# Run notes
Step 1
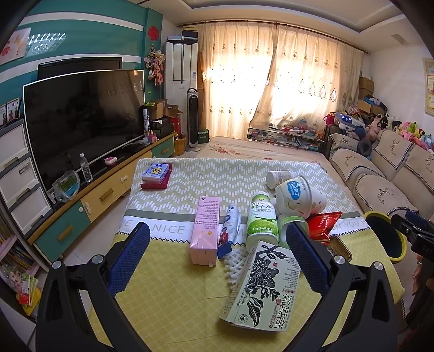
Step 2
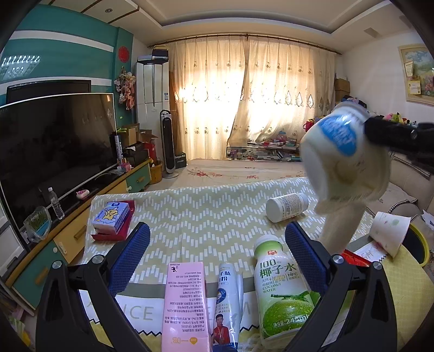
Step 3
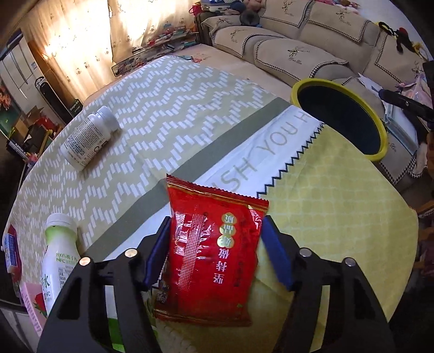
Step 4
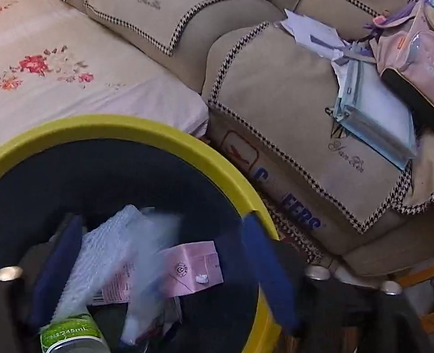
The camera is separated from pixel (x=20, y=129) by 64cm.
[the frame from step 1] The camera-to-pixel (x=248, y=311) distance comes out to 14cm.
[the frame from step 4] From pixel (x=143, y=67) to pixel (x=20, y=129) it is 48cm.
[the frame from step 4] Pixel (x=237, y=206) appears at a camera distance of 19cm.
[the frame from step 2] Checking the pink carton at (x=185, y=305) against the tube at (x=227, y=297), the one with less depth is the pink carton.
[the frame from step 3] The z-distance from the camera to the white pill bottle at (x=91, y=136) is 16cm.
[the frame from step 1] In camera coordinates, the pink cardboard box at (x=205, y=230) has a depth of 24cm.
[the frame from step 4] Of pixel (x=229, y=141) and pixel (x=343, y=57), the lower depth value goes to pixel (x=343, y=57).
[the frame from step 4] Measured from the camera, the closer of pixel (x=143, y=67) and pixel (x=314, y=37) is pixel (x=314, y=37).
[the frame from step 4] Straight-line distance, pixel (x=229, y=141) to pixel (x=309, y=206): 33cm.
